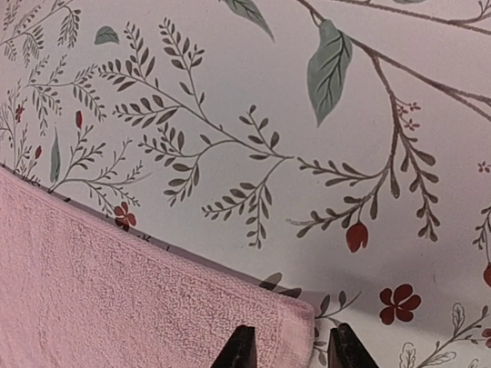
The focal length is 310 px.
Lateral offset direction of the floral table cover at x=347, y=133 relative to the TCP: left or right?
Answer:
right
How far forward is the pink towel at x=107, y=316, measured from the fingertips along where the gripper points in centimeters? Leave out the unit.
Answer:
3
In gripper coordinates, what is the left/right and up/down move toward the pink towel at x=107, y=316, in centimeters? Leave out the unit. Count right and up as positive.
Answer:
(-10, -4)
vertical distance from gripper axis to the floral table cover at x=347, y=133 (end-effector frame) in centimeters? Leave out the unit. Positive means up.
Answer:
+6
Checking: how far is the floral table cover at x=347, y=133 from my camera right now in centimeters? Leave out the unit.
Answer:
11
